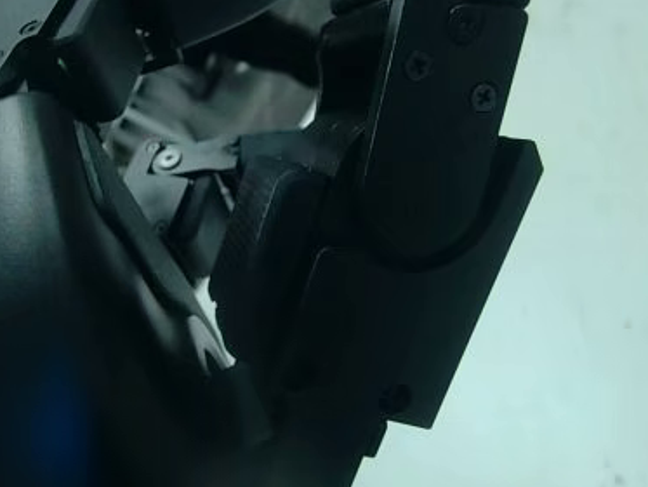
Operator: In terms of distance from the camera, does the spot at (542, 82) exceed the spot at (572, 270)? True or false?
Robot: true
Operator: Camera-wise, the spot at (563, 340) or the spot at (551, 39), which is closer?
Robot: the spot at (563, 340)
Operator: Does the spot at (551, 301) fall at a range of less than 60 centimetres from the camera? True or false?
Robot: true
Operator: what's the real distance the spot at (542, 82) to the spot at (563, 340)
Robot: 16 centimetres
